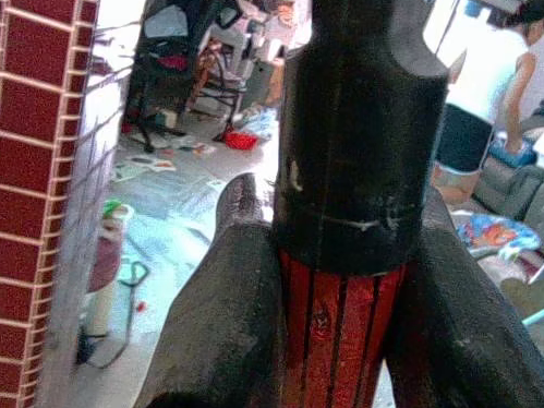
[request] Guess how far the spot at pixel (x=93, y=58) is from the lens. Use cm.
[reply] I'd say 34.9 cm.
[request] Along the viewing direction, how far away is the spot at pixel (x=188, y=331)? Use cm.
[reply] Somewhere near 5.9 cm.
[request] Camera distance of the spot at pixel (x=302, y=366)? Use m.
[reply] 0.076 m, roughly.
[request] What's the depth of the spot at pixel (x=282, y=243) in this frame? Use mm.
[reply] It's 68 mm away.
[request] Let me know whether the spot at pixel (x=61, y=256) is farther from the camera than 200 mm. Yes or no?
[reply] Yes.
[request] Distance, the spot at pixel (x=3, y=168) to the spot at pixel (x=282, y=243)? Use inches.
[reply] Around 15.1 in.
